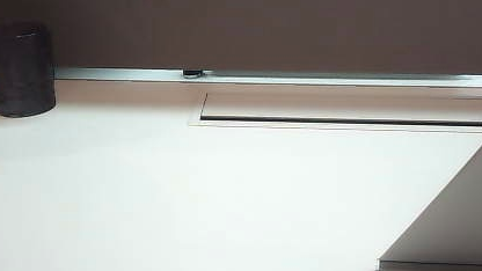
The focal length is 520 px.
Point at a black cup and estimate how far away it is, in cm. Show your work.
Pixel: (19, 58)
Edges: (12, 22), (29, 115)
Size in the image = √((29 − 12)² + (115 − 22)²) = 95 px
Real size ≈ 11.4 cm
Depth = focal length × real size ÷ size in the image = 520 × 11.4 ÷ 95 = 62.4 cm
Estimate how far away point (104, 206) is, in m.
0.460
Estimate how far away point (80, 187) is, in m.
0.490
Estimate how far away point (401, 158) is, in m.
0.542
